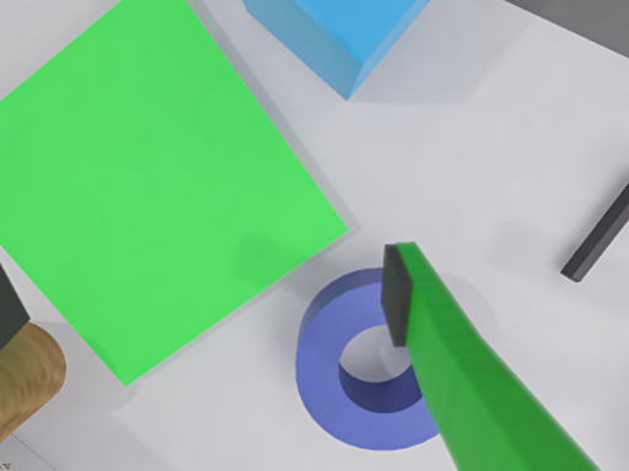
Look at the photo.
Estimate depth: pixel (135, 115).
A) 119mm
B) 56mm
=> A
How far is it from pixel (618, 150) over to the tile seen at (150, 187)?
A) 163mm
B) 306mm
=> A
Give me the depth of the tile seen at (150, 187).
A) 123mm
B) 87mm
=> A
distance from camera to pixel (351, 385)?
A) 67mm
B) 133mm
C) 95mm
=> B
What's the distance from my viewpoint to pixel (143, 247)?
A) 126mm
B) 264mm
=> A
Let me know whether pixel (289, 32) is farther from the camera than 200mm.
A) No
B) Yes
=> A
